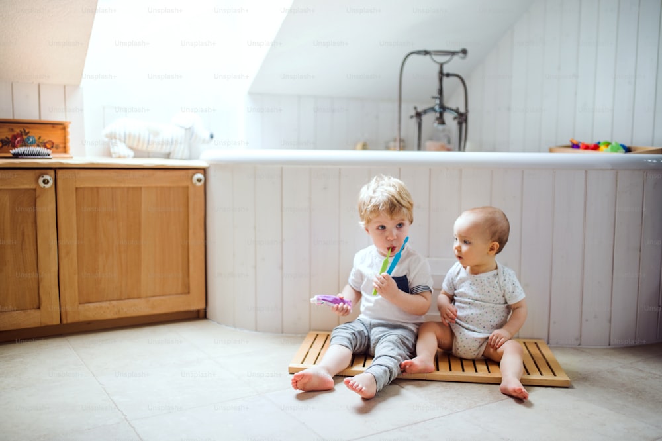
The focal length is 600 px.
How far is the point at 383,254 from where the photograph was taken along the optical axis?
1869 mm

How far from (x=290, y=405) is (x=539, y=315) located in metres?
0.96

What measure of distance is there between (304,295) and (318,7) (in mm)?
1218

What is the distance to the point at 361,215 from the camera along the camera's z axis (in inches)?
71.9

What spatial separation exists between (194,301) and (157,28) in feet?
4.23

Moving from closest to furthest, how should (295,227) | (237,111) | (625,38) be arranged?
(295,227) < (625,38) < (237,111)

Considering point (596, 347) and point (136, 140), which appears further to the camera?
point (136, 140)

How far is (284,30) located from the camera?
8.39 feet

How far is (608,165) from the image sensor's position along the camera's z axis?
6.38ft

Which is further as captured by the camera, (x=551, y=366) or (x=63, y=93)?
(x=63, y=93)

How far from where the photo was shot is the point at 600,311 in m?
2.00

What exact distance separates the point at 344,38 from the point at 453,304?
55.0 inches

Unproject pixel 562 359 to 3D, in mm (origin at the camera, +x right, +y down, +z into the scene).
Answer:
(728, 436, 1878)

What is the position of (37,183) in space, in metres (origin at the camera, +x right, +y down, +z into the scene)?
(-0.98, -0.12, 1.99)

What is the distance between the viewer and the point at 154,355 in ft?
6.18

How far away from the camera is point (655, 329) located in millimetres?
2043

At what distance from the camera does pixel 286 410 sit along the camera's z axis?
146 cm

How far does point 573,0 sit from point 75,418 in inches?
99.6

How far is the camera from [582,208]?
1971 millimetres

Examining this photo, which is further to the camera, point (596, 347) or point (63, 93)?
point (63, 93)

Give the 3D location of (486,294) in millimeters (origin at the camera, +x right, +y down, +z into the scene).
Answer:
(471, 225, 1804)

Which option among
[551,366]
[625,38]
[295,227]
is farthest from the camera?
[625,38]

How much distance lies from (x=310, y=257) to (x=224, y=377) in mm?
547
